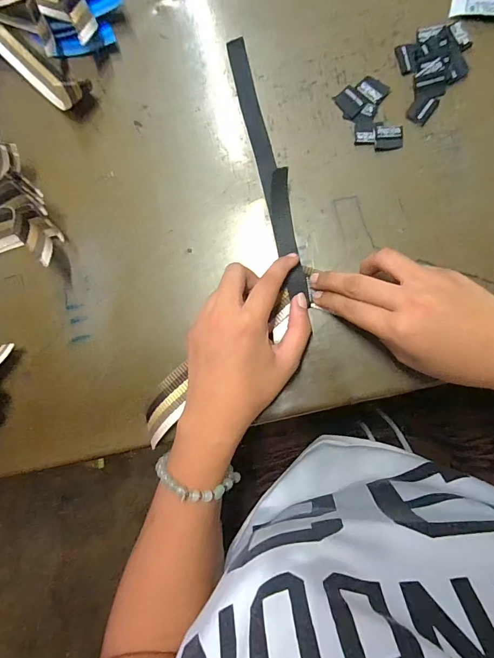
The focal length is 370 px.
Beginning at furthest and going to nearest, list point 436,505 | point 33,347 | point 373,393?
point 33,347
point 373,393
point 436,505

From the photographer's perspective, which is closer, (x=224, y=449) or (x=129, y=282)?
(x=224, y=449)

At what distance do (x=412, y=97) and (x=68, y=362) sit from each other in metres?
0.372

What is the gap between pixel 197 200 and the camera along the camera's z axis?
32.3 cm

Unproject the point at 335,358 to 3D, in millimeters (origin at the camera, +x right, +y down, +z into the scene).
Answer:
(73, 24, 304)

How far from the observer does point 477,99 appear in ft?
0.994

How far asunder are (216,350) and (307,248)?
0.121 m

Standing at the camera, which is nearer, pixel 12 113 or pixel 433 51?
pixel 433 51

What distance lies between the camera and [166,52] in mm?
341

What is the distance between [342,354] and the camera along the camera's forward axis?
0.998 ft

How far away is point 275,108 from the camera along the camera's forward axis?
325mm

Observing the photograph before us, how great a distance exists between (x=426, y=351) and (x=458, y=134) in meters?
0.195

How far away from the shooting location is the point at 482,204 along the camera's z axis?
0.968 ft

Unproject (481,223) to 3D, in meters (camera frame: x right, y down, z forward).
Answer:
(0.188, -0.084, 0.296)

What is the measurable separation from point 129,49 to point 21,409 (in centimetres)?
34.6

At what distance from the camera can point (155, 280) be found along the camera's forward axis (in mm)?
327

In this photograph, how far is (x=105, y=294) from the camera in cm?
32.8

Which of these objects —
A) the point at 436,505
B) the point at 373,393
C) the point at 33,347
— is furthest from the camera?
the point at 33,347

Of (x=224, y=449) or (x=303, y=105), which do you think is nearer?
(x=224, y=449)

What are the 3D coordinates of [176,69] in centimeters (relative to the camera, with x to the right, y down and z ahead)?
(-6.4, -23.7, 33.7)

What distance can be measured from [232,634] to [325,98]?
387mm

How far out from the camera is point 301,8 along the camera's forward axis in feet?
1.085

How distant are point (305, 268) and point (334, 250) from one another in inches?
1.15
